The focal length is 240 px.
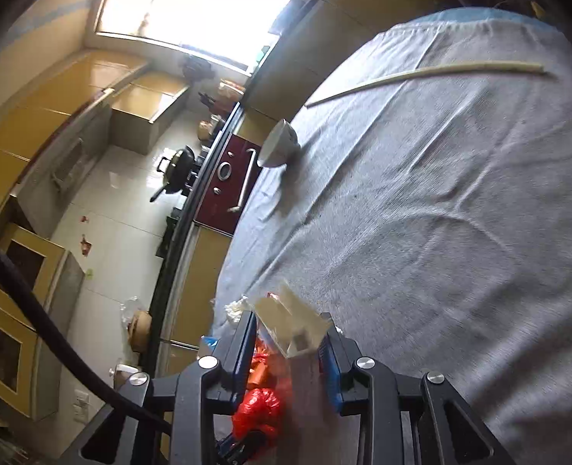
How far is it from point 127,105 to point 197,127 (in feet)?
2.448

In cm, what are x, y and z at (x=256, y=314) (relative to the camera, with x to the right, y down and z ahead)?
(-1.5, 4.2, 11.6)

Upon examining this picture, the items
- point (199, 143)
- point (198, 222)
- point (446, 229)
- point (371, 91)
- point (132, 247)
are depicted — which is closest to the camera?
point (446, 229)

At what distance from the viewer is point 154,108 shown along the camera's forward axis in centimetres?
129.9

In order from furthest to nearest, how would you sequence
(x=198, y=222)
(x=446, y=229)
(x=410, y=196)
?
(x=198, y=222)
(x=410, y=196)
(x=446, y=229)

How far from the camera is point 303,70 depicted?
1143 millimetres

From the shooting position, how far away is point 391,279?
167 mm

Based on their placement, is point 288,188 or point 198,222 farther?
point 198,222

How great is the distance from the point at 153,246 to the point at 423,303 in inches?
54.15

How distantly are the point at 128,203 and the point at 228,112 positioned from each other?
3.591 ft

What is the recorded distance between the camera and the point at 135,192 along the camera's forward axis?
1.296 meters

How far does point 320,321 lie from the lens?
0.106 m

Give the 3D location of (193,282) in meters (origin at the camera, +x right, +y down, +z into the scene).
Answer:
(-0.297, 0.154, 0.706)

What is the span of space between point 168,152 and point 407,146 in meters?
1.797

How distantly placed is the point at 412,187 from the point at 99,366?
54.24 inches

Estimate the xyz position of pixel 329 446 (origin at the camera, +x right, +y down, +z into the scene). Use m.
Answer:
(0.037, 0.176, 0.135)

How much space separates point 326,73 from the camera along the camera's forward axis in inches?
44.75

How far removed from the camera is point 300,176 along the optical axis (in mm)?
407

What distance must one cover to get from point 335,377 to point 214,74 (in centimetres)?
217.8

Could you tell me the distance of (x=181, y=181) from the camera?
1.188 metres

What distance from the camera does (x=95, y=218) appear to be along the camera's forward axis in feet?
3.505

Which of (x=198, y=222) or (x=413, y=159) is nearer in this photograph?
(x=413, y=159)

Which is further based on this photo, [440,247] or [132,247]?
[132,247]
